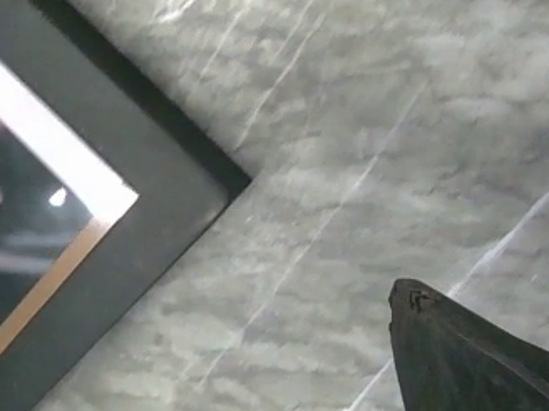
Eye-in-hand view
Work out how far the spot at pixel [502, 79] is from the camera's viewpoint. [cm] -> Depth: 18.9 cm.
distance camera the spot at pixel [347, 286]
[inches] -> 8.5 in.
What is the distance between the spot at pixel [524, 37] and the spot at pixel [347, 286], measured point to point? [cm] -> About 8.3 cm.
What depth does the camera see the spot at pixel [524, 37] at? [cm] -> About 18.6 cm.
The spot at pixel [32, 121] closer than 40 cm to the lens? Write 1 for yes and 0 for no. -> 1
